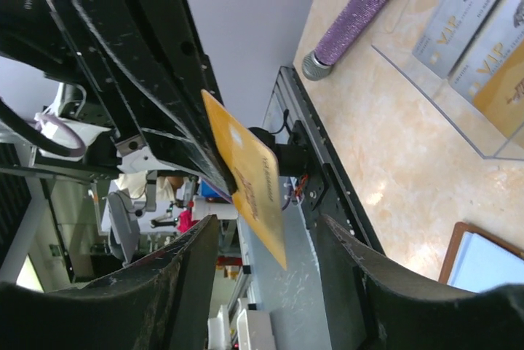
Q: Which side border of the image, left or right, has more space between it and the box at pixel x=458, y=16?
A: left
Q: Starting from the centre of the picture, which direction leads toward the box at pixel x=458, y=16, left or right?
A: right
